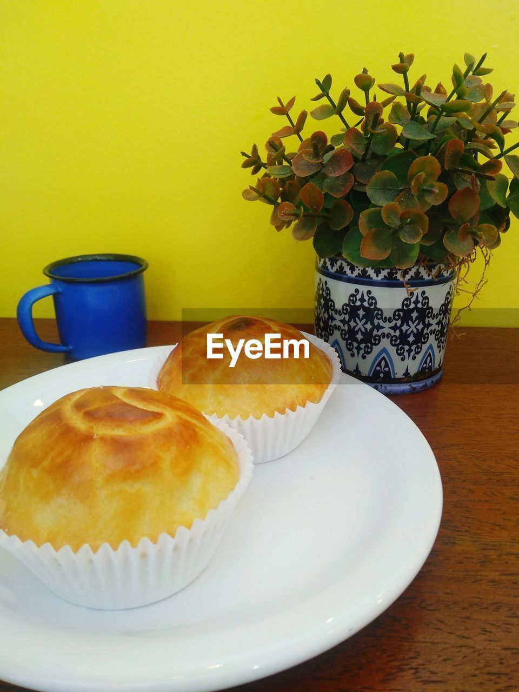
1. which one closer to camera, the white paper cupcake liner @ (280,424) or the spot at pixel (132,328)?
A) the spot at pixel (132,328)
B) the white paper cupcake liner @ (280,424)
B
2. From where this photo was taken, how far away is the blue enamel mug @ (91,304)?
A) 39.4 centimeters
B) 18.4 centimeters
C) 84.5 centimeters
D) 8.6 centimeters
A
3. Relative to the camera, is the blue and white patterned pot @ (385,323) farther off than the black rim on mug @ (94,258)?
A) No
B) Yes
A
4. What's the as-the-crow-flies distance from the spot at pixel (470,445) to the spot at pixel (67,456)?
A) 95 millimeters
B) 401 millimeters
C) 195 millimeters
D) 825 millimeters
C
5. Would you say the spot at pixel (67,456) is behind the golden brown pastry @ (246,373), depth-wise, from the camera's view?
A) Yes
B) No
B
